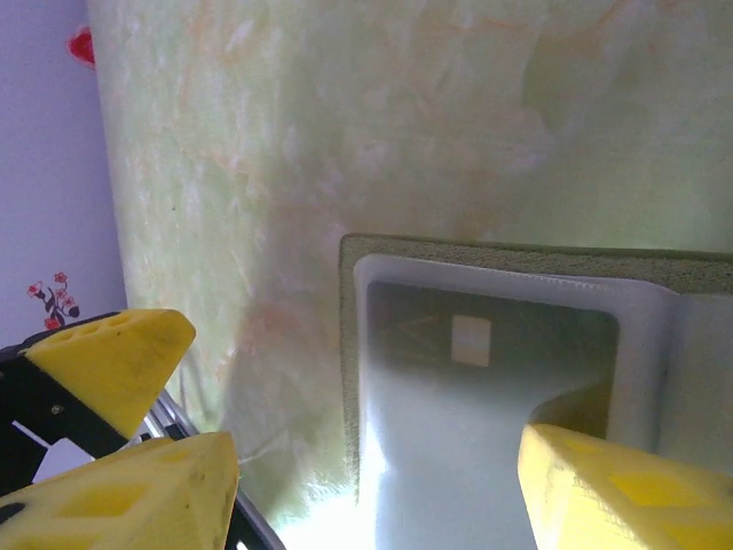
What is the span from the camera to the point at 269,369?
233 millimetres

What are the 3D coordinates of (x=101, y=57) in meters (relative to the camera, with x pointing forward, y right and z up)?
(0.388, -0.236, 0.192)

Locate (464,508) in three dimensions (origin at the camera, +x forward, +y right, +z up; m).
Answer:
(0.121, 0.026, -0.064)

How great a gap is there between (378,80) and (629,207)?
0.275 feet

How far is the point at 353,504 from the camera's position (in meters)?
0.193

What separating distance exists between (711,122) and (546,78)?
34mm

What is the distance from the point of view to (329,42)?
0.502 ft

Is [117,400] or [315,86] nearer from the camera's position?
[315,86]

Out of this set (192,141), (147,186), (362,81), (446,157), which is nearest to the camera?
(446,157)

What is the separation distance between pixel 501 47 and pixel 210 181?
0.189 m

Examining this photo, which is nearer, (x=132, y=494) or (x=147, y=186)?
(x=132, y=494)

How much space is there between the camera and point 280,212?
0.198 m

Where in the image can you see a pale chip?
[470, 339]

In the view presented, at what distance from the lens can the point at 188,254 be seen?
300 millimetres

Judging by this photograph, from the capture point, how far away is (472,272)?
0.111 metres

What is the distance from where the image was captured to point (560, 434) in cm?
8.3

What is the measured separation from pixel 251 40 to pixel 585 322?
0.178 m

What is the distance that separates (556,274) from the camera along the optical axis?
0.096 m
